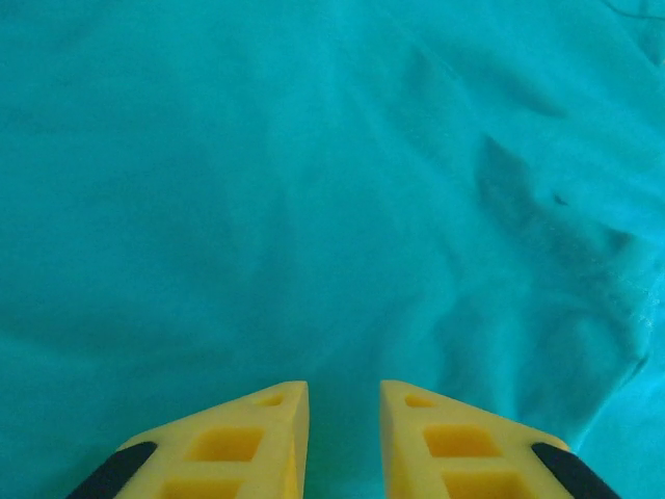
Prompt: Given the gripper's current pointing direction, how far ahead of the fingertips is the teal cloth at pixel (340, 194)?
1. 13 millimetres 2. 62 millimetres 3. 37 millimetres 4. 22 millimetres
Response: 3

Prompt: Please check if the fingers are aligned to the teal cloth within 22 millimetres.
1. No 2. Yes
Response: 1

